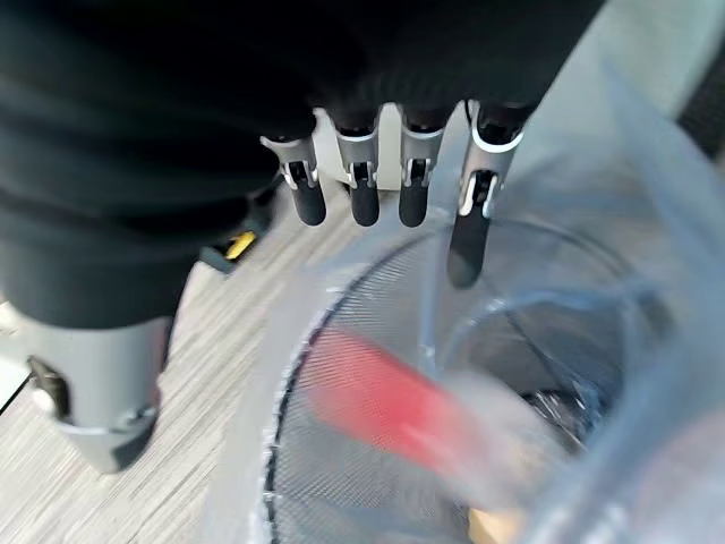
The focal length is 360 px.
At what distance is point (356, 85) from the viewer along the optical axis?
0.059 m

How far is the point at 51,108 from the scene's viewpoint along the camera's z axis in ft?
0.126

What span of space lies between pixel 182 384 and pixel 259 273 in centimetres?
32.8

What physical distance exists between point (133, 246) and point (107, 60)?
0.89 inches

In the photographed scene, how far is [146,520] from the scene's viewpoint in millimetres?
692

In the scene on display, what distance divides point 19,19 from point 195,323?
1.056m

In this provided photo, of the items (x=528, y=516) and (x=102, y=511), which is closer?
(x=528, y=516)

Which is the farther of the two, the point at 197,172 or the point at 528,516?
the point at 528,516

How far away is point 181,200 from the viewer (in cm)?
5.1

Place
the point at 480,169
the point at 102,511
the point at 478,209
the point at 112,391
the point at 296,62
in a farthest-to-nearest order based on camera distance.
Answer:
the point at 102,511 → the point at 478,209 → the point at 480,169 → the point at 112,391 → the point at 296,62

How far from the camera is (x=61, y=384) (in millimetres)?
80

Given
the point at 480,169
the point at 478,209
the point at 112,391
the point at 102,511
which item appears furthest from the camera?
the point at 102,511

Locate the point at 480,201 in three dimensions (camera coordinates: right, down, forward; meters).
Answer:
(0.061, -0.039, 0.163)

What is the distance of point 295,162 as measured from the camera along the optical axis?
15.0 cm

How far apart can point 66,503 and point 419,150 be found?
1258 mm

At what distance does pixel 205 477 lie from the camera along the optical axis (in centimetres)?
64.9

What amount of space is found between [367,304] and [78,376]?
0.131 m

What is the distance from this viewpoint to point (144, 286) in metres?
0.060

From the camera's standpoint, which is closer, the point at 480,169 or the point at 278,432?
the point at 480,169

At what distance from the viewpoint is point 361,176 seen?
0.175 metres

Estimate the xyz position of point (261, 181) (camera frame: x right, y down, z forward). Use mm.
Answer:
(-15, -19, 63)

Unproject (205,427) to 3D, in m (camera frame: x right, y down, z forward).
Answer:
(-0.288, 0.286, 0.725)

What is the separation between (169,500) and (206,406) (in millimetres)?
179
